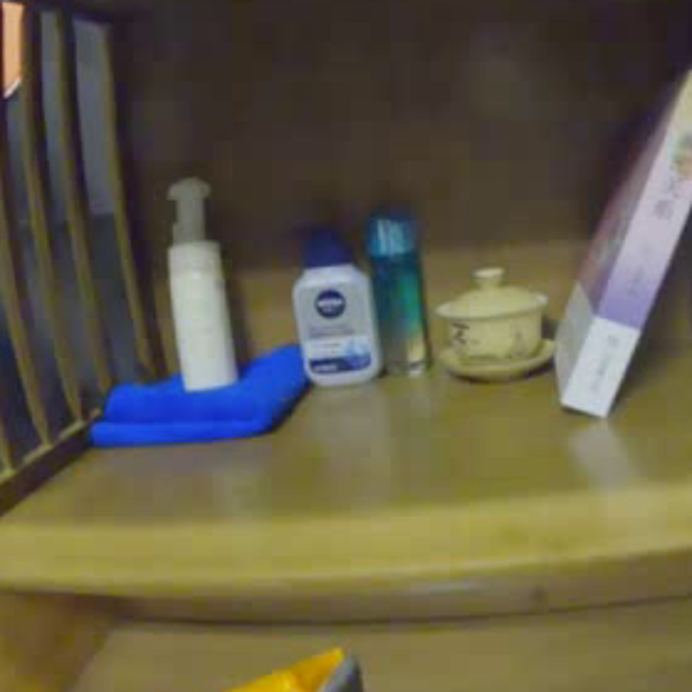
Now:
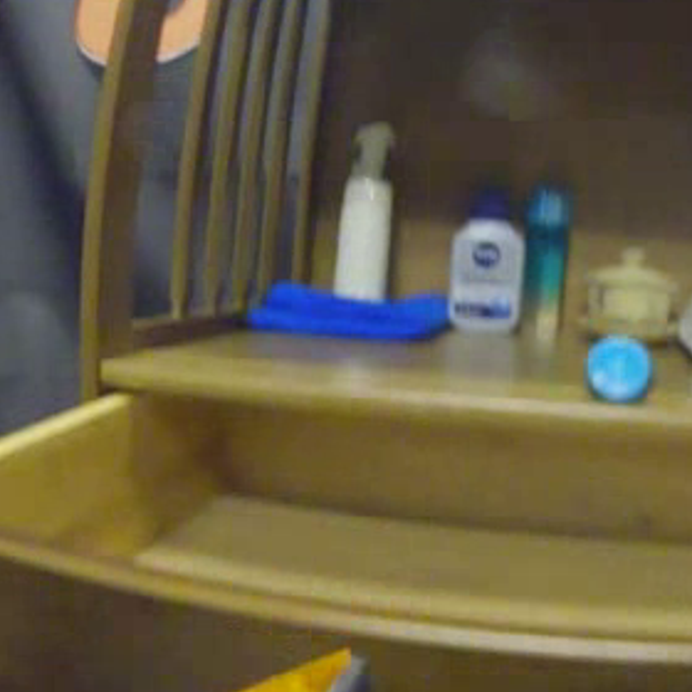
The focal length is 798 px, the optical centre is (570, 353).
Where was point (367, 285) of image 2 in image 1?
[213, 361]
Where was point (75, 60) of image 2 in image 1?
out of view
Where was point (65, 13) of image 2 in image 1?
out of view
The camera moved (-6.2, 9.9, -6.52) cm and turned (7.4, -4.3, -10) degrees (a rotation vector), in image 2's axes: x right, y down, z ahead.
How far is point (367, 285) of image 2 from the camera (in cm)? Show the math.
Match in image 1: (213, 361)
Lens distortion: too large to triangulate
Depth by eye ~ 65.9 cm
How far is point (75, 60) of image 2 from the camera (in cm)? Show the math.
Match in image 1: out of view, so can't triangulate
Depth by eye ~ 93.5 cm
